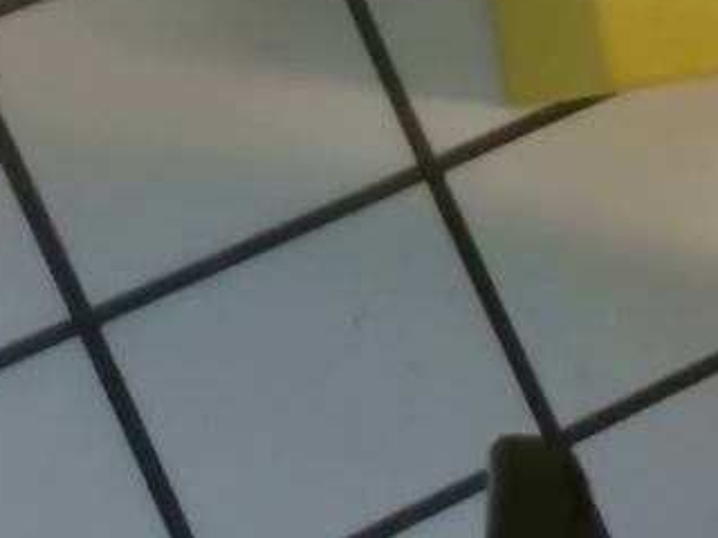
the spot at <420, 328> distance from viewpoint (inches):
9
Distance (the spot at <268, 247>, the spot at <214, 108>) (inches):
1
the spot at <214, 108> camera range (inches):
9
